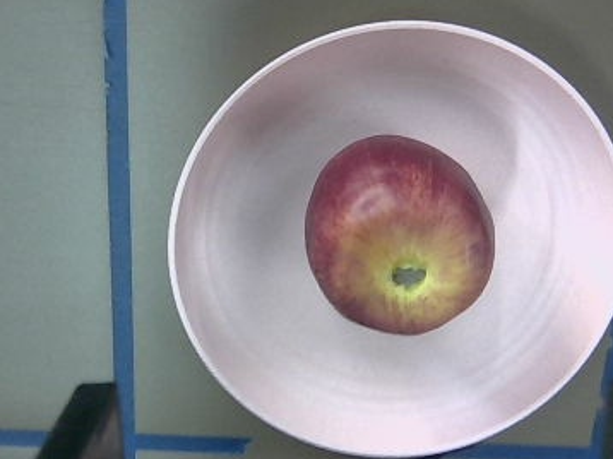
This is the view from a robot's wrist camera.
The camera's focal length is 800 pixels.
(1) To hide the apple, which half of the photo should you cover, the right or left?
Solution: right
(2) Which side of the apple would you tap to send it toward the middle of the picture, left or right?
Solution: right
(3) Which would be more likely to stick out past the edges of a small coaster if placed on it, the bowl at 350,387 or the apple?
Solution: the bowl
